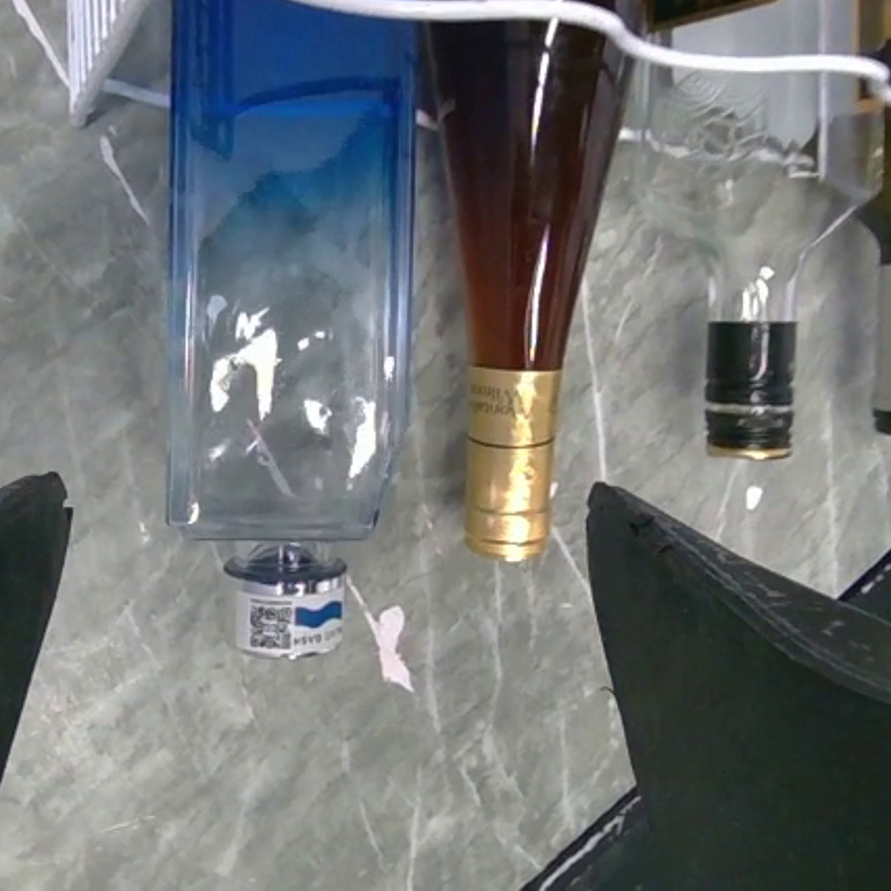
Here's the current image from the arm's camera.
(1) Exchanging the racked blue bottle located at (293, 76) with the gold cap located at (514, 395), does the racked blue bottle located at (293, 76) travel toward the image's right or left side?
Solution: right
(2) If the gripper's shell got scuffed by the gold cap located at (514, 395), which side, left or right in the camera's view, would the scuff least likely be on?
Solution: left
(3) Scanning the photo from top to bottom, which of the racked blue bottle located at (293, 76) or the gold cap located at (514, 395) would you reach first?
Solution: the racked blue bottle
